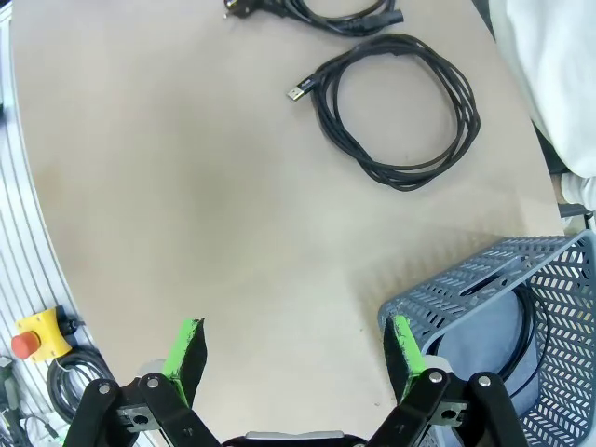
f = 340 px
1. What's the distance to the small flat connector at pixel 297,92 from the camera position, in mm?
About 305 mm from the camera.
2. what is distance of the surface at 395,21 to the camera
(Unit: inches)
11.7 in, roughly.
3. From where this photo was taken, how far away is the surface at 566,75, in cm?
Its depth is about 27.9 cm.
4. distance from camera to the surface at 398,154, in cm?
Roughly 33.7 cm from the viewpoint.
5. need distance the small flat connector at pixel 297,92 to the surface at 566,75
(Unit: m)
Somewhere around 0.329 m.
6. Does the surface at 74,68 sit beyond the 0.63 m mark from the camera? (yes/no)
No.
